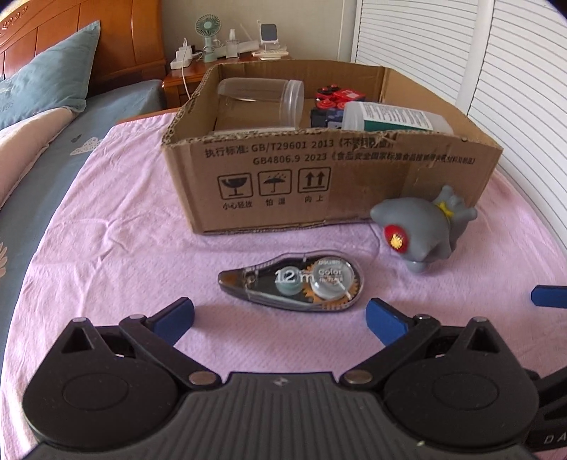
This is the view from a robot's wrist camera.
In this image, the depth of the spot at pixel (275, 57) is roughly 834 millimetres.
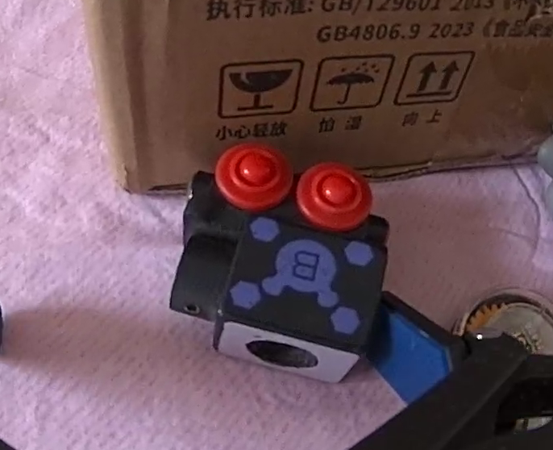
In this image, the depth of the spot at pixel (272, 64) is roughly 139 millimetres.
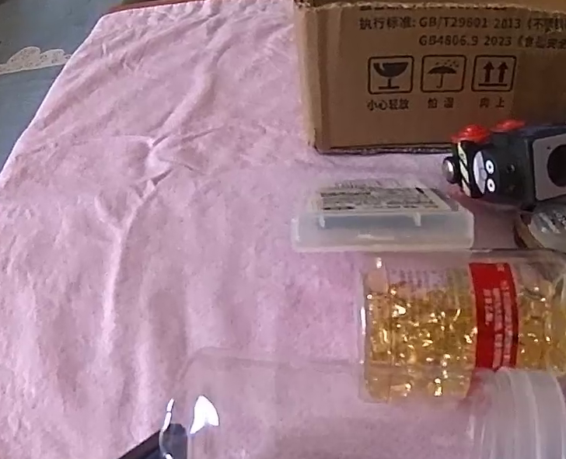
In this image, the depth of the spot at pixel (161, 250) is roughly 242 millimetres.
